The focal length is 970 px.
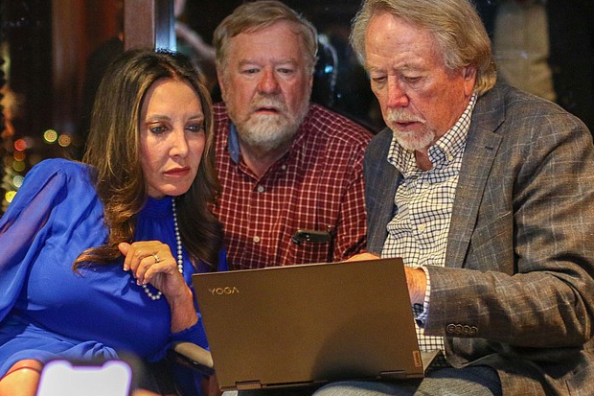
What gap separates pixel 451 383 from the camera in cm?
212

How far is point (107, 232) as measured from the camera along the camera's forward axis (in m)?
2.54

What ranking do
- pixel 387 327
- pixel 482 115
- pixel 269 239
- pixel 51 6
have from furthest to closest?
pixel 51 6
pixel 269 239
pixel 482 115
pixel 387 327

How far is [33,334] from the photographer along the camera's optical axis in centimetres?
240

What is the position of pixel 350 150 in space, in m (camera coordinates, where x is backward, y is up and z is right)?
(-3.00, 0.15, 0.16)

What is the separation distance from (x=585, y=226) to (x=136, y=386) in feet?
5.24

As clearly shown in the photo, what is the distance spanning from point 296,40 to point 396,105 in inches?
30.6

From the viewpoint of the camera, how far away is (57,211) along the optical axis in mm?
2517

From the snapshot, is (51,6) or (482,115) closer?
(482,115)

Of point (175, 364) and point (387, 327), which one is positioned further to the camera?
point (175, 364)

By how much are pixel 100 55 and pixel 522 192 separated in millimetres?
1801

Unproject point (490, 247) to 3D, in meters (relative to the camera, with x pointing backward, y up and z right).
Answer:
(-2.21, -0.11, 0.44)

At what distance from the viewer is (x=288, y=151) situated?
9.99 ft

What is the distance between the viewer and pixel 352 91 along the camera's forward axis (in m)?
3.54

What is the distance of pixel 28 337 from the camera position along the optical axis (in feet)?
7.82

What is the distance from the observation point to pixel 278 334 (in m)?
2.03

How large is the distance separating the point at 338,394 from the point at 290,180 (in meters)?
1.05

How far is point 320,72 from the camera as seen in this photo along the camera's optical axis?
3.53 metres

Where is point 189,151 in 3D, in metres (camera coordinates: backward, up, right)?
(-2.65, 0.13, -0.30)

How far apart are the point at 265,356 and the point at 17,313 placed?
0.75 meters

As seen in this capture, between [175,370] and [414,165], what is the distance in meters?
0.86

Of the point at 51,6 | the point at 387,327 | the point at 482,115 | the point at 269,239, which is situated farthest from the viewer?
the point at 51,6

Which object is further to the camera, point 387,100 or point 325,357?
point 387,100
